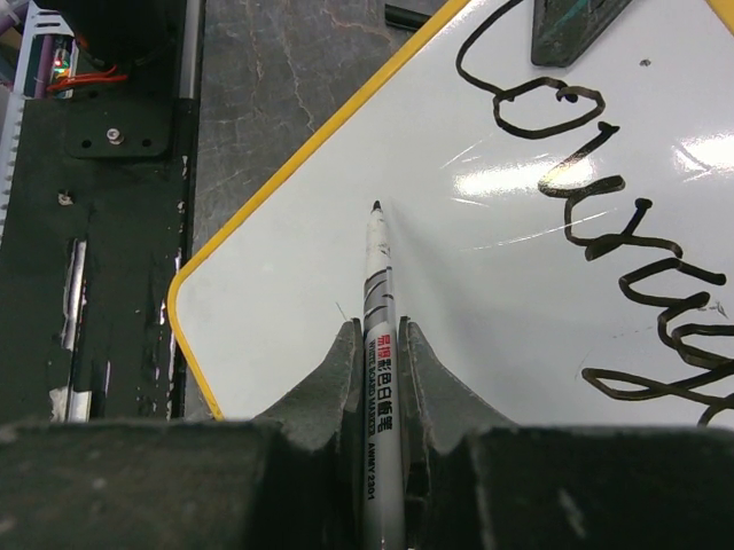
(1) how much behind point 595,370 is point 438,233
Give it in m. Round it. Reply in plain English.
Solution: With point 595,370 set to zero depth, point 438,233 sits at 0.03 m.
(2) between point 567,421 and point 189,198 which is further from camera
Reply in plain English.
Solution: In this photo, of point 567,421 and point 189,198, the more distant one is point 189,198.
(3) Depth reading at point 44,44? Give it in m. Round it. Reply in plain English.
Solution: From where the picture was taken, point 44,44 is about 0.38 m away.
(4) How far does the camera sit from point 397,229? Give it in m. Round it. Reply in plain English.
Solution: The camera is separated from point 397,229 by 0.20 m.
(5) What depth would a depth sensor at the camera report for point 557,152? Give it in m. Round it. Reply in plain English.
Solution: The z-distance from the camera to point 557,152 is 0.17 m.
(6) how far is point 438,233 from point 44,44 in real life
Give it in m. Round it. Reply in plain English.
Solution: The segment joining point 44,44 and point 438,233 has a length of 0.36 m.
